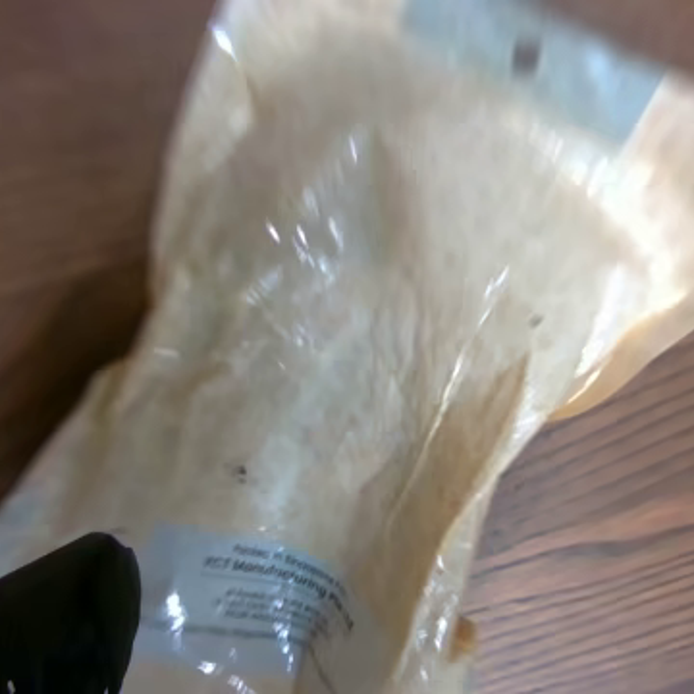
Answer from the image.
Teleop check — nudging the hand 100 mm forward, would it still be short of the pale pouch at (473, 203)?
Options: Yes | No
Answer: No
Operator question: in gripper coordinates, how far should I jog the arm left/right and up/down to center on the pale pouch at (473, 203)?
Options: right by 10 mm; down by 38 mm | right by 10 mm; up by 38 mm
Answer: right by 10 mm; up by 38 mm
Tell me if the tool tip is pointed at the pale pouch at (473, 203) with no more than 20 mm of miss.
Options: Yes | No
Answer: No
